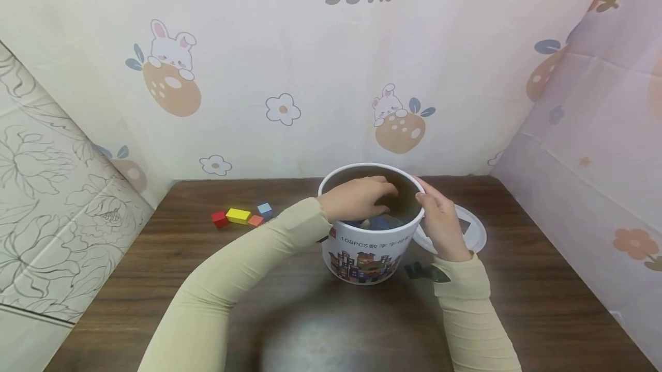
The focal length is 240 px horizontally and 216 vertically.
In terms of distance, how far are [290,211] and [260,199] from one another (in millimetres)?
368

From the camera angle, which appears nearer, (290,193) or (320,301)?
(320,301)

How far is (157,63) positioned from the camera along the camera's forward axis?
49.3 centimetres

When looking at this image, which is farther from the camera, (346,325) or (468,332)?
(346,325)

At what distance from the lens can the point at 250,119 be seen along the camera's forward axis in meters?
0.61

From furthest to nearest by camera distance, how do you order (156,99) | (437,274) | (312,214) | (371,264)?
(156,99), (371,264), (437,274), (312,214)

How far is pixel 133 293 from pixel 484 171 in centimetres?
94.7

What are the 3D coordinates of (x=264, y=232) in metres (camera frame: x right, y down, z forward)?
(-0.078, 0.068, 0.321)

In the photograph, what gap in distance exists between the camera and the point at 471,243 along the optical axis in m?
0.56

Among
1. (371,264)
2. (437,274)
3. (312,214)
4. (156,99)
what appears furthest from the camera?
(156,99)

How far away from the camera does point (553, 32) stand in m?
0.44

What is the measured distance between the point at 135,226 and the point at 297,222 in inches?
21.23

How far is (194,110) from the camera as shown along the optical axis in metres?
0.57

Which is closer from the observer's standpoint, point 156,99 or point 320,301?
point 320,301

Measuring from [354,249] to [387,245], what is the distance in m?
0.05

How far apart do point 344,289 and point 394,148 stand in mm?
424

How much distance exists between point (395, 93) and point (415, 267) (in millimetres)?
435

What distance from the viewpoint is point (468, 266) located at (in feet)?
1.13

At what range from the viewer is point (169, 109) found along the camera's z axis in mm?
576

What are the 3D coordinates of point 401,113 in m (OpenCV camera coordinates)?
(0.197, -0.203, 0.602)

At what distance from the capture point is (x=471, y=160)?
0.69 metres

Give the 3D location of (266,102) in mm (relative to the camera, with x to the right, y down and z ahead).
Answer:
(-133, -224, 577)

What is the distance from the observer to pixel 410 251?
0.55 m
